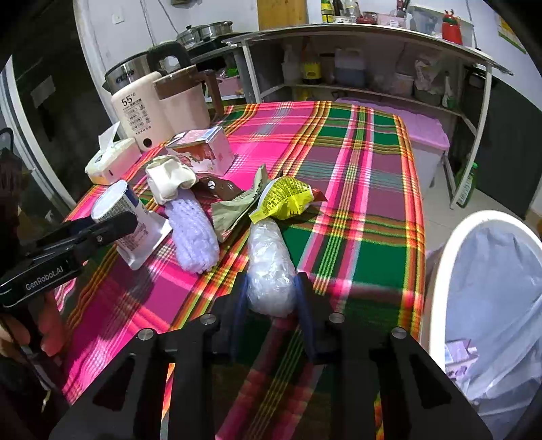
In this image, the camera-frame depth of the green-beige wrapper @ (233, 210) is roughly 16.4 cm.
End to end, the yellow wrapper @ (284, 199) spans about 4.9 cm.
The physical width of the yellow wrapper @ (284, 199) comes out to 3.1 cm.
